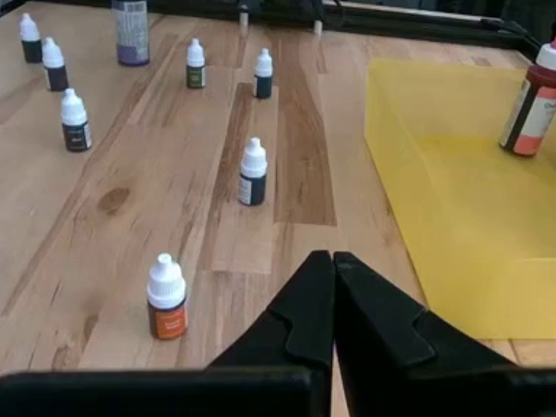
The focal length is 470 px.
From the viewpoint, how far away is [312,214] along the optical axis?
33.6 centimetres

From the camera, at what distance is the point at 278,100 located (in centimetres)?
48.3

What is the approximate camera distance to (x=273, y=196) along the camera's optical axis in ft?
1.147

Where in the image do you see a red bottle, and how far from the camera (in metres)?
(539, 92), 0.398 metres

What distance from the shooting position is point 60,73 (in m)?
0.441

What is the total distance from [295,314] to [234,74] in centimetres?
49.1

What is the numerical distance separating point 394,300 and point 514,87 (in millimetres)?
423

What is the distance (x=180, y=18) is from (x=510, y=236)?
561 mm

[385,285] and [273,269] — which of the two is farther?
[273,269]

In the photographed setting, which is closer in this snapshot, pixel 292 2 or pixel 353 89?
pixel 353 89

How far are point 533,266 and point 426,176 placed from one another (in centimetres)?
7.5

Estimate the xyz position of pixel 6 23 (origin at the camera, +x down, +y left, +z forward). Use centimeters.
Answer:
(-24.2, 35.6, 60.2)

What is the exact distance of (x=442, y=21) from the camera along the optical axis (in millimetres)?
732

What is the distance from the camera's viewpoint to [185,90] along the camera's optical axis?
48.3 cm

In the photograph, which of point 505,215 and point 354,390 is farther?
point 505,215

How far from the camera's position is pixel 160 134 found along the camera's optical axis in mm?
408

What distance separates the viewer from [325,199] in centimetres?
35.2

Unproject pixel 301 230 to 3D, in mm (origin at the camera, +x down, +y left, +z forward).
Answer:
(15, -16, 321)

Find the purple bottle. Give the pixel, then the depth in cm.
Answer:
(128,6), 47.9 cm
